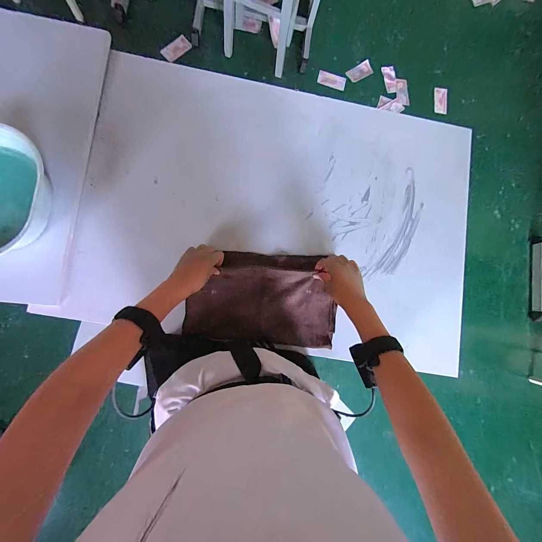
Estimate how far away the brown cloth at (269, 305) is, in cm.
53.8
